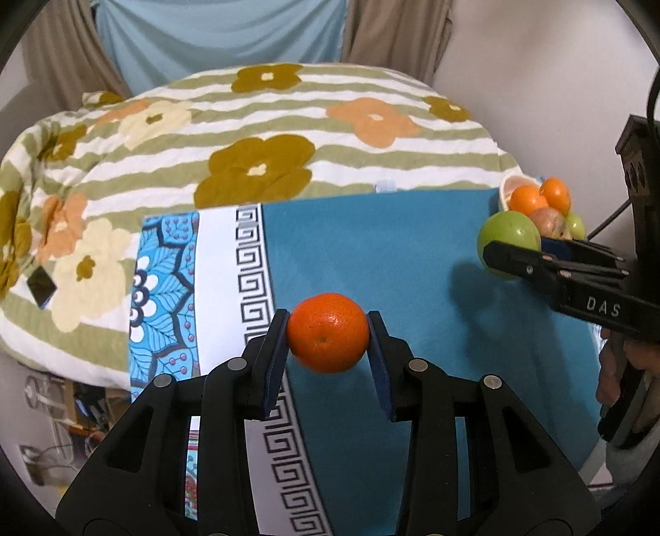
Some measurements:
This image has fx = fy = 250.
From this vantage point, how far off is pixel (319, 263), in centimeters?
21.3 cm.
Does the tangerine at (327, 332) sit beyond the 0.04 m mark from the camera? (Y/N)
Y.
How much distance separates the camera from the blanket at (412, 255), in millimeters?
228 mm.
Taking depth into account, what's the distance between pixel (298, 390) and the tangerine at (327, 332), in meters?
0.091 m.
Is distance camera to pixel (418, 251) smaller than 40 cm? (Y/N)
Y.
